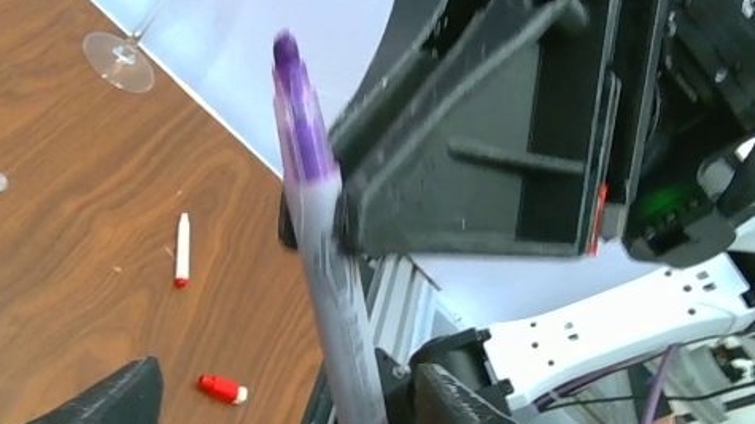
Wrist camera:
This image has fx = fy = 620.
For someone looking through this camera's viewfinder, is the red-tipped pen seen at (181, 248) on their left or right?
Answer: Left.
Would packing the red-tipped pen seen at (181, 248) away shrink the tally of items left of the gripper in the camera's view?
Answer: Yes.
